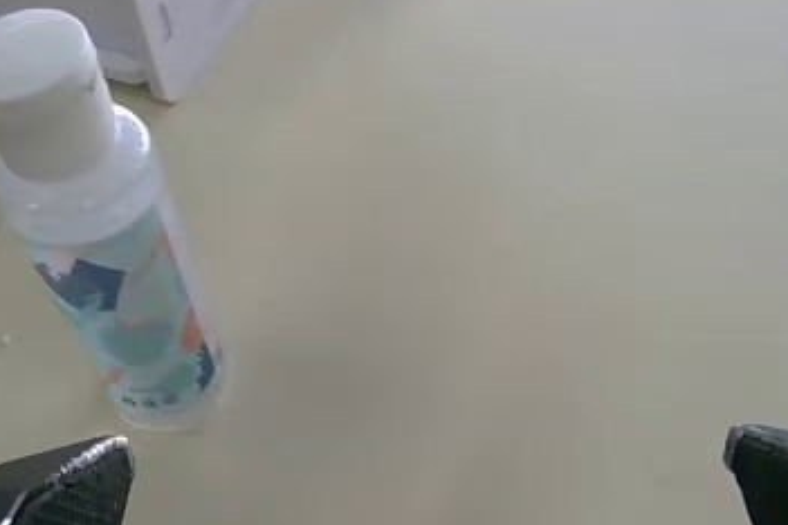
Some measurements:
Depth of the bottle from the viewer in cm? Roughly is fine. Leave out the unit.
16

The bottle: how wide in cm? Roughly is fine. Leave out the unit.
3

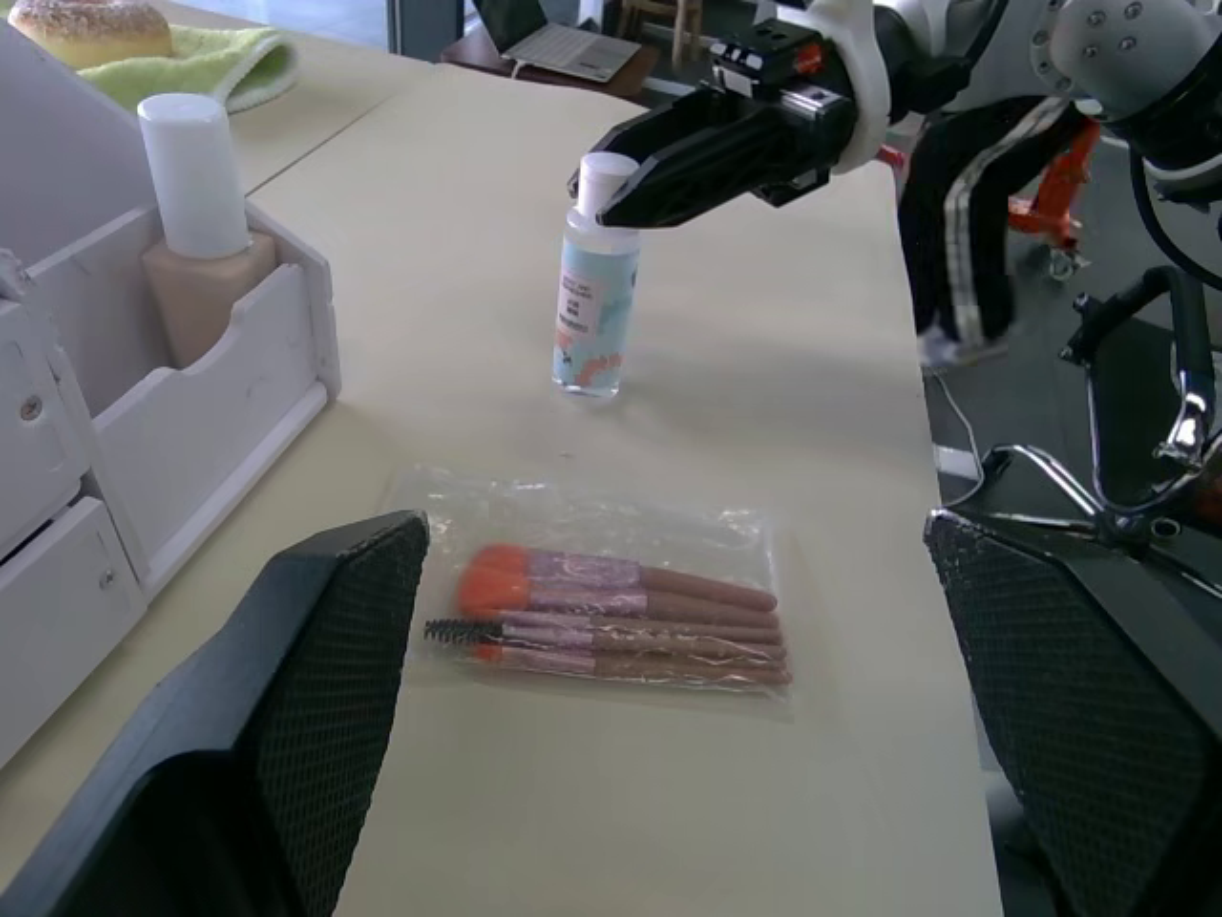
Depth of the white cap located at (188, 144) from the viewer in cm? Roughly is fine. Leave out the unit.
22

